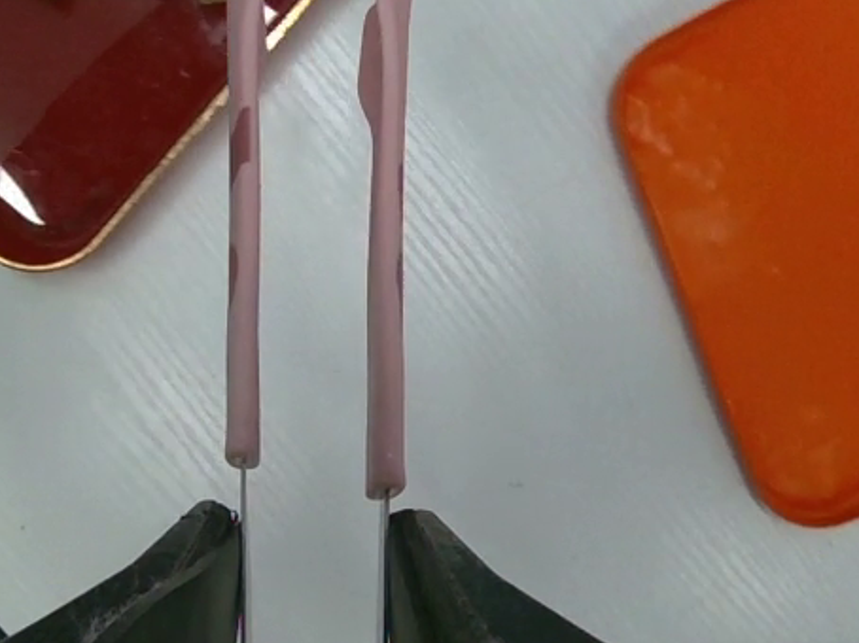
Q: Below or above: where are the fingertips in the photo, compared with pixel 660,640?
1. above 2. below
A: 1
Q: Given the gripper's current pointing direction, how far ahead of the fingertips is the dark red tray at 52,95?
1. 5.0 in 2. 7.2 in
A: 2
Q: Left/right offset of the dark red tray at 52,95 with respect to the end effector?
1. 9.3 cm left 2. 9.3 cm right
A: 1
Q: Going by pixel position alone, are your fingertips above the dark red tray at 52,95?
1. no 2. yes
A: 1
